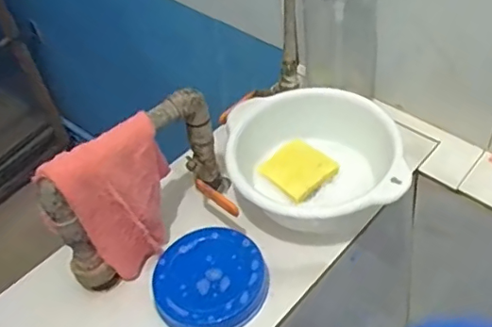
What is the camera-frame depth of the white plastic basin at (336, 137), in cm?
65.1
